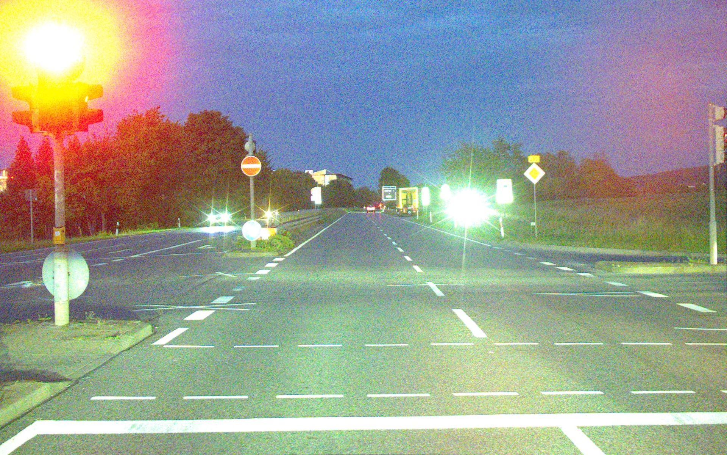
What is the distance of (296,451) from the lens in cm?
788

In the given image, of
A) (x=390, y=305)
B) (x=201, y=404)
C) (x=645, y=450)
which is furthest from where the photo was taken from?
(x=390, y=305)

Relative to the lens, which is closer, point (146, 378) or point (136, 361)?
point (146, 378)

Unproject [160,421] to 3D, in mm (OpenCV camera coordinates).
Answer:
(-1421, 1396, 9188)

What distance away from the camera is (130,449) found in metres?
8.07

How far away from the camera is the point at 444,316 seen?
57.5ft

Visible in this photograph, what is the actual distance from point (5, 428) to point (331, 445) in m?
2.22

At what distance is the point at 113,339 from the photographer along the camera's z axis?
13842 millimetres

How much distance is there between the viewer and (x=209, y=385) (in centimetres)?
1083

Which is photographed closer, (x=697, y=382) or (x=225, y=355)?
(x=697, y=382)

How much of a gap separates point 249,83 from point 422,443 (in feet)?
103

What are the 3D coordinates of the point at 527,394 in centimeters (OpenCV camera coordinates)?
(132, 135, 1029)

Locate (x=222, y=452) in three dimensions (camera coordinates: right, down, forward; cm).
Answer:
(-85, 139, 792)

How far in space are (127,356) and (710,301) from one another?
1101cm

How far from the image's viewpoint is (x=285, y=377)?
37.4ft

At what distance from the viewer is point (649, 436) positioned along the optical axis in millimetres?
8367

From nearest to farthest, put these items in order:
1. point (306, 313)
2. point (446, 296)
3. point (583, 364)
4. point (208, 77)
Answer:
1. point (583, 364)
2. point (306, 313)
3. point (446, 296)
4. point (208, 77)

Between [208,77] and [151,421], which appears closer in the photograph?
[151,421]

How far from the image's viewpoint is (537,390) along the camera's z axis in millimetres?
10591

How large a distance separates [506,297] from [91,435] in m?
13.4

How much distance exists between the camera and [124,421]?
918cm

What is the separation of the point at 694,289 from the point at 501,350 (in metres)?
11.3

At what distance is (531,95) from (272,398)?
40486 millimetres
